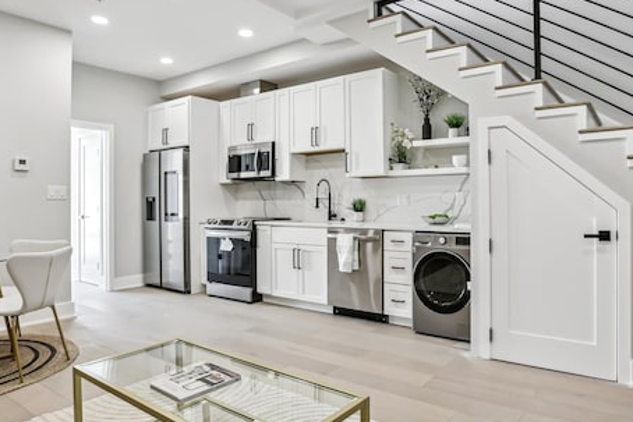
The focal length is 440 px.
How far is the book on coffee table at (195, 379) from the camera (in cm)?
176.5
